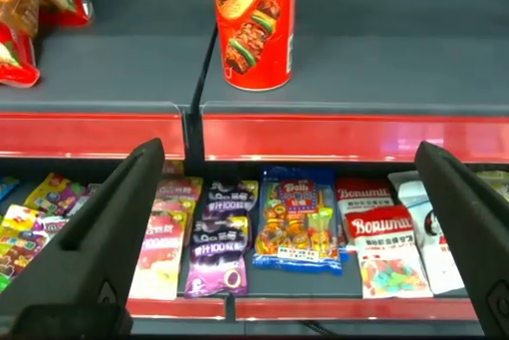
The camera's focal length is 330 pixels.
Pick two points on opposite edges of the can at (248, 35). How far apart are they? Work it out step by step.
Physical size ≈ 6.1 cm
Endpoints: (219, 35), (292, 35)
Size in the image = 292 - 219 = 73 px
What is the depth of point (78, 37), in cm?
37.5
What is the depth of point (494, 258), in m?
0.084
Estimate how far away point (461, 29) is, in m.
0.391
